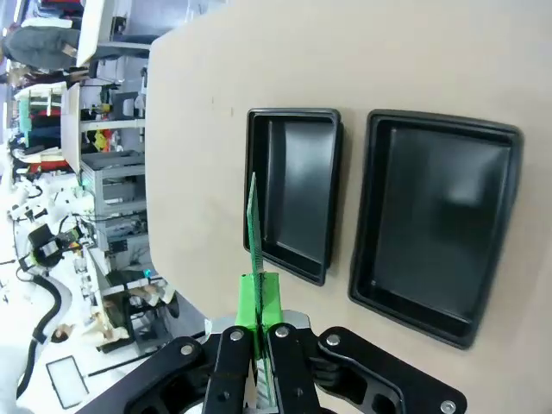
Relative to the camera, pixel 251,301 sits at a depth of 12.6 cm.
Pixel 354,118 lies at a distance from pixel 180,289 of about 55.7 cm.
From the camera's viewpoint, the farther of pixel 97,78 and pixel 199,262 is pixel 97,78.
The depth of pixel 515,398 is 20.4 cm.
The image puts pixel 162,50 at a depth of 60.1 cm.
Pixel 180,289 has a depth from the camera of 68.8 cm.
